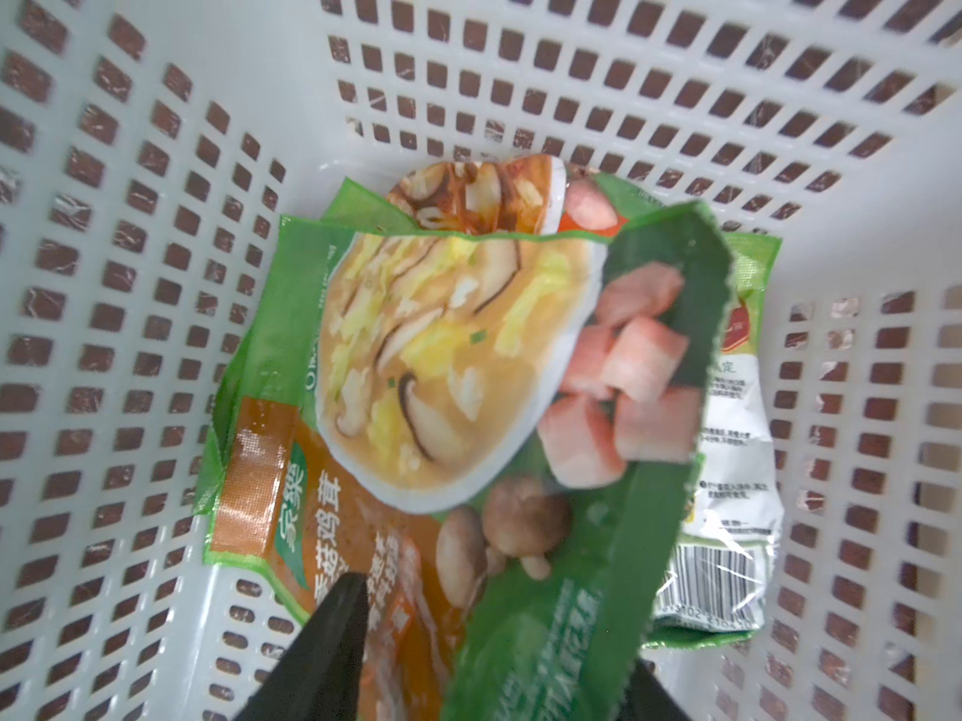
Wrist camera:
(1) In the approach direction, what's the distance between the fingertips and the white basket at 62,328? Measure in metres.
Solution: 0.019m
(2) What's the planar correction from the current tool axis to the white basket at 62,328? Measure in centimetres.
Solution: left by 8.6cm, up by 5.4cm
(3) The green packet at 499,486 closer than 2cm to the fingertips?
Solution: no
